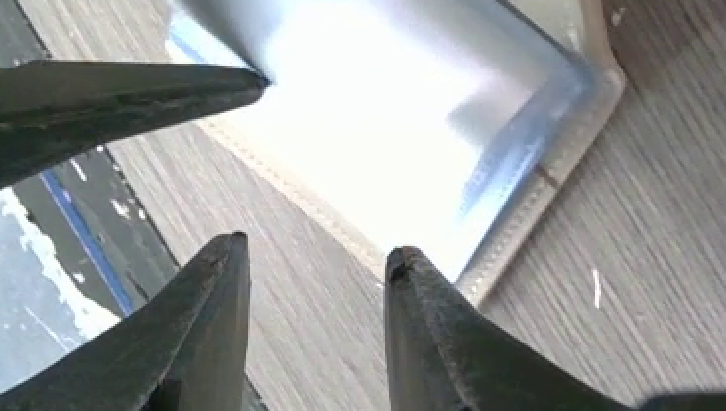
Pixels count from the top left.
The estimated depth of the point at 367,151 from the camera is 17.9 centimetres.
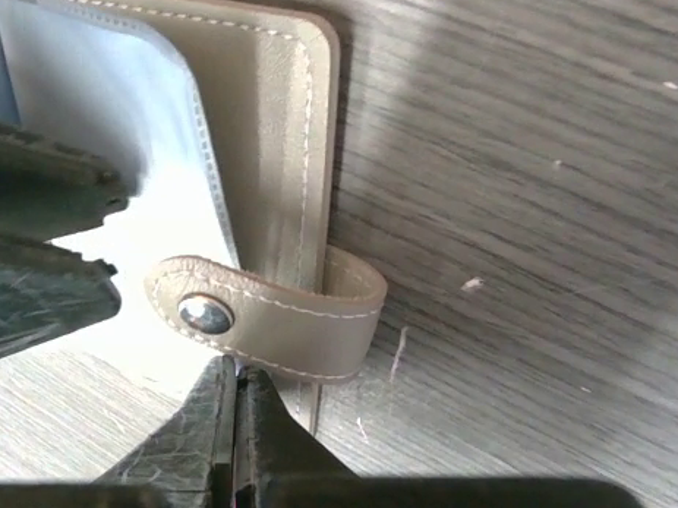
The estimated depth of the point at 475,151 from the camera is 10.0 centimetres.
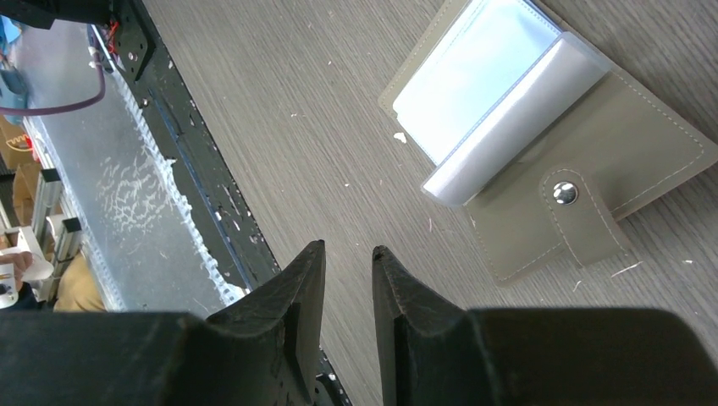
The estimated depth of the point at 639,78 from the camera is 17.2 centimetres.
